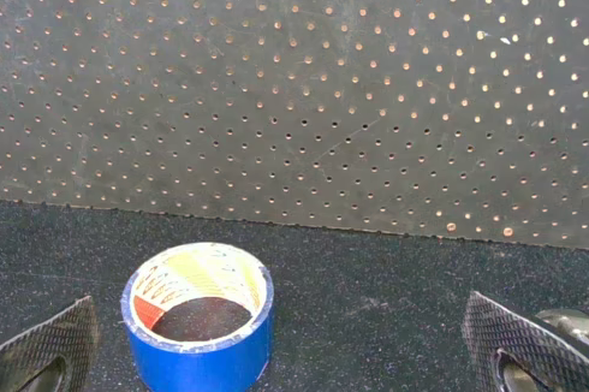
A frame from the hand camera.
Moving the tape roll near (196, 271) which way, left or right, would make it more off-centre in the picture? -> left
If a grasp were aimed at the exact centre of this view, on which side of the perforated board near (421, 96) would the gripper close, left or right? -> left
